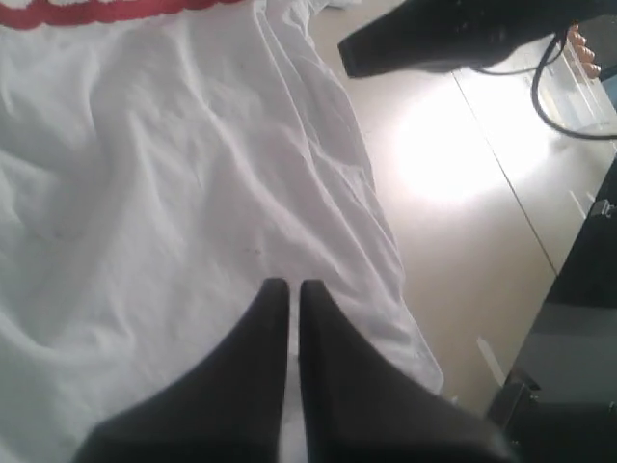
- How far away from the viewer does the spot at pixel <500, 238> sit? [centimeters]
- About 62.8 cm from the camera.
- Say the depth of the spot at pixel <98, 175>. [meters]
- About 0.285 m from the camera.
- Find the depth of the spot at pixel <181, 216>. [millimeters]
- The depth is 314 mm.
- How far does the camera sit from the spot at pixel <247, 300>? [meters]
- It's roughly 0.325 m from the lens.
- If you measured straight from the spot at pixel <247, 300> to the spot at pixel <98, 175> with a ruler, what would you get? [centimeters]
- About 12.4 cm.
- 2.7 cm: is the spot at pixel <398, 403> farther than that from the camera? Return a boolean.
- True
